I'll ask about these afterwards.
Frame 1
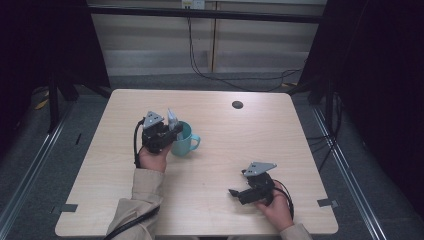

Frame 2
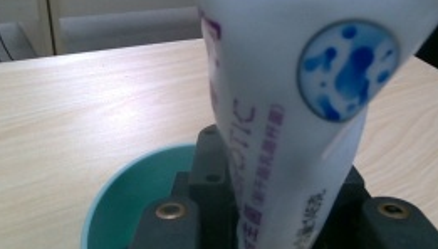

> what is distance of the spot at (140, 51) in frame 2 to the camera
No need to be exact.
Approximately 415 millimetres
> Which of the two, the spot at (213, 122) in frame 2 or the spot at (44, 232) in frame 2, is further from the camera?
The spot at (213, 122) in frame 2
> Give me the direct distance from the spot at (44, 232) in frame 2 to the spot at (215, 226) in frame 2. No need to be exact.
Approximately 183 millimetres
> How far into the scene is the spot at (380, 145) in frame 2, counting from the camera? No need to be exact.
Approximately 345 millimetres
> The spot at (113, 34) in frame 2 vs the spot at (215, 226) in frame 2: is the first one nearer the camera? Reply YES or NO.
NO
